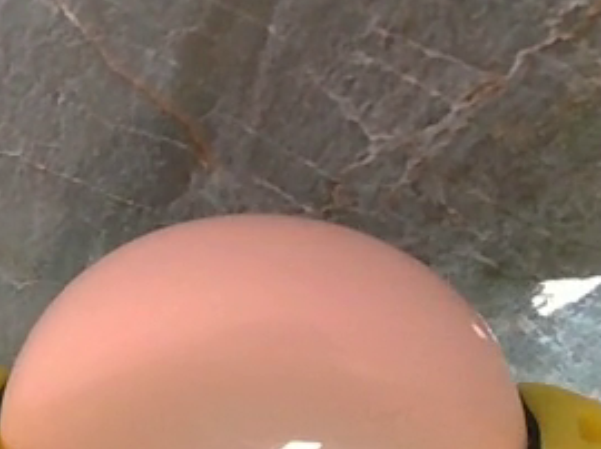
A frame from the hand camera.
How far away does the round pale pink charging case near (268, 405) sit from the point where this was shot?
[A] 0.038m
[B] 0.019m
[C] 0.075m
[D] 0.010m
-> C
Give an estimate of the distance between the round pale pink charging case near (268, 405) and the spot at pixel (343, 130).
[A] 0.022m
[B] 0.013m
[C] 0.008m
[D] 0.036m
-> D
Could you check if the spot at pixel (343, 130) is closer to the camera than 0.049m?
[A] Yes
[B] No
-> B
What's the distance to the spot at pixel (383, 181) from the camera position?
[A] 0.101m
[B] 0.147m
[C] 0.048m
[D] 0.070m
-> A
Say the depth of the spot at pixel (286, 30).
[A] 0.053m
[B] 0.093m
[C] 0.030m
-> B
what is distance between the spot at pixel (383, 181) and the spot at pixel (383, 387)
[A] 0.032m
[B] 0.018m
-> A
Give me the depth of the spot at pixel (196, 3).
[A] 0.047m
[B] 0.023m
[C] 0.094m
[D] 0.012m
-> C
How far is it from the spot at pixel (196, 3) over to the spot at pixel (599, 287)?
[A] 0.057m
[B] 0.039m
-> A
